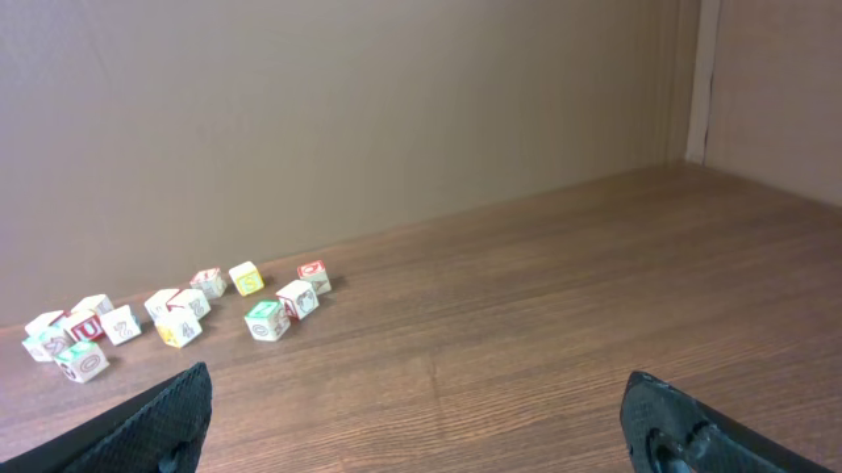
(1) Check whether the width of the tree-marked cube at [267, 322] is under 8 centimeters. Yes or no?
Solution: yes
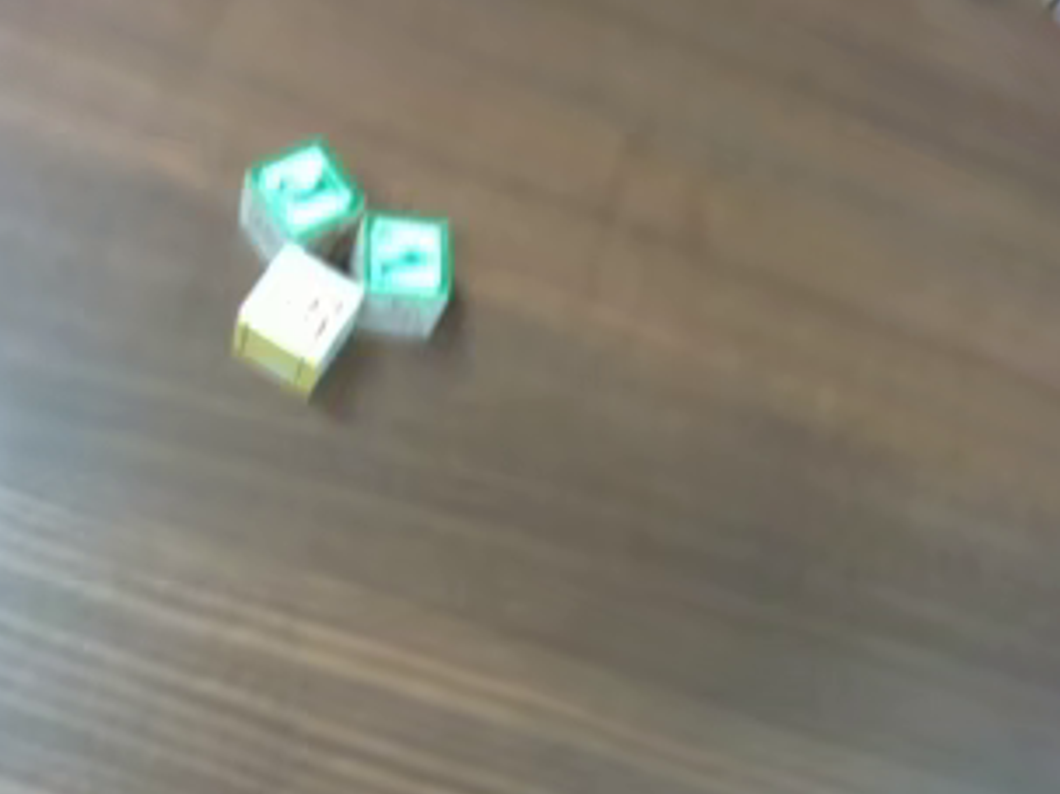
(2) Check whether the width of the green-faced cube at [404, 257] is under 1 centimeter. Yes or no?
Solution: no
